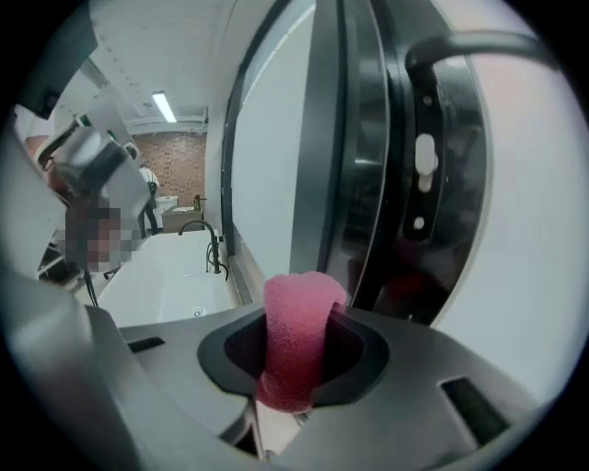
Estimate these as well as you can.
Need the farther of the point at <192, 156> and the point at <236, 282> from the camera. Answer in a sentence.
Answer:
The farther one is the point at <192, 156>.
What's the distance from my viewpoint to the point at <228, 224>? [centimetres] A rough figure will do. Tell me briefly.
Answer:
Close to 158cm.
Find the distance between the point at <235, 160> and the camera. [centimetres] A rough figure will do. Tell me briefly.
Answer:
121cm or so.
farther from camera: the point at <331, 106> or the point at <238, 155>? Answer in a sentence.
Answer:
The more distant is the point at <238, 155>.
How far does the point at <233, 297> lie from the point of view of this shot? [centimetres] A rough figure will do. Answer in a sentence.
Answer:
It's roughly 116cm from the lens.
Roughly how far is the point at <236, 282> from the point at <331, 106> in the actual scene? [centimetres] A rough figure will do. Answer in a sentence.
Answer:
My estimate is 144cm.
What's the distance between the point at <192, 156> and the point at <238, 155>? [centimetres] A rough figure will do. Tell me briefly.
Answer:
Close to 270cm.
